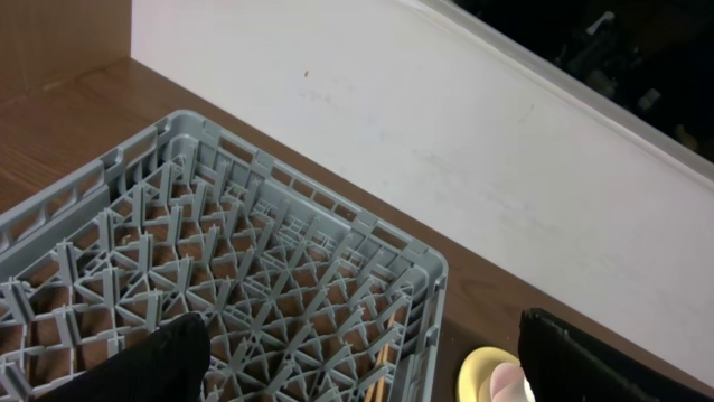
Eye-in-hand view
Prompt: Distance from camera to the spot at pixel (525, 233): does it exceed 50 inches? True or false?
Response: false

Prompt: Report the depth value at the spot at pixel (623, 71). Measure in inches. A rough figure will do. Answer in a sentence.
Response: The spot at pixel (623, 71) lies at roughly 23 inches from the camera.

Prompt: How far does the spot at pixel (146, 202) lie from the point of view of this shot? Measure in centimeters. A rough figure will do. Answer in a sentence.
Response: The z-distance from the camera to the spot at pixel (146, 202) is 53 centimeters.

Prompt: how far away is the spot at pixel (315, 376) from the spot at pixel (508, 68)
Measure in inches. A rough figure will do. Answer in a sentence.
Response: The direct distance between the spot at pixel (508, 68) and the spot at pixel (315, 376) works out to 21 inches.

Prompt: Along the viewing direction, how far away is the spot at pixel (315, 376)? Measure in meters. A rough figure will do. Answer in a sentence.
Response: Along the camera's viewing axis, the spot at pixel (315, 376) is 0.47 meters out.

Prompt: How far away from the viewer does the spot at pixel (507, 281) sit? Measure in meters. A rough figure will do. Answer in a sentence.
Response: Along the camera's viewing axis, the spot at pixel (507, 281) is 0.76 meters out.

